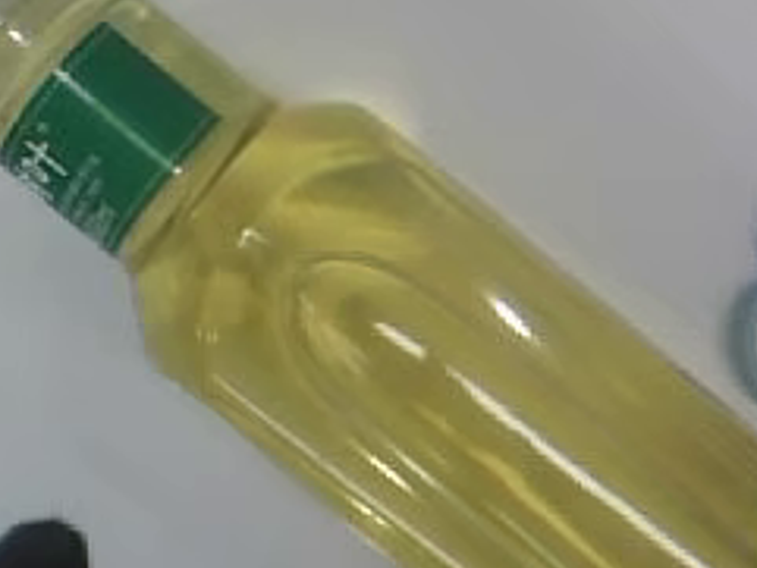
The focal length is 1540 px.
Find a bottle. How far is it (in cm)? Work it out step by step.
Location: (337, 296)
Edge pixels: (270, 457), (482, 208)
Apparent size = sqrt((482 - 270)**2 + (457 - 208)**2) = 327 px
Actual size ~ 5.7 cm
Distance = focal length * actual size / apparent size = 1540 * 5.7 / 327 = 26.8 cm
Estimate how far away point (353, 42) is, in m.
0.317
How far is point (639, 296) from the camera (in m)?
0.320
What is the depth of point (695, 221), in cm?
32.1
